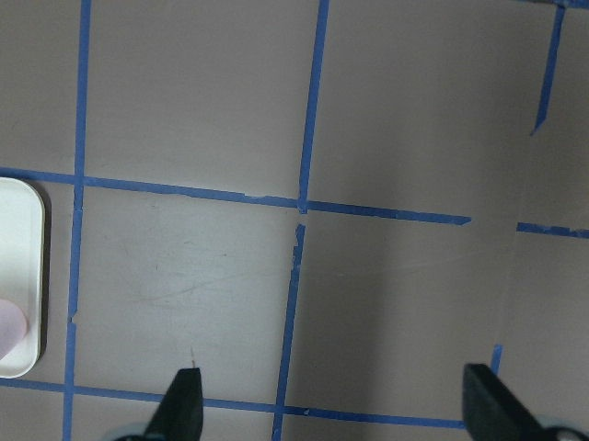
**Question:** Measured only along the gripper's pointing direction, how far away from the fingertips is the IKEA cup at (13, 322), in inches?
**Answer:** 11.1 in

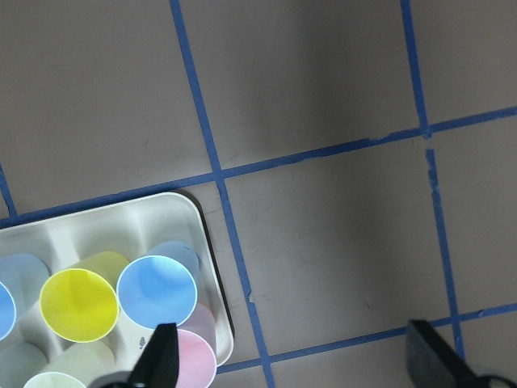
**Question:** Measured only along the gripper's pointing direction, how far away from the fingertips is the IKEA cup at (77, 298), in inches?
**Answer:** 8.4 in

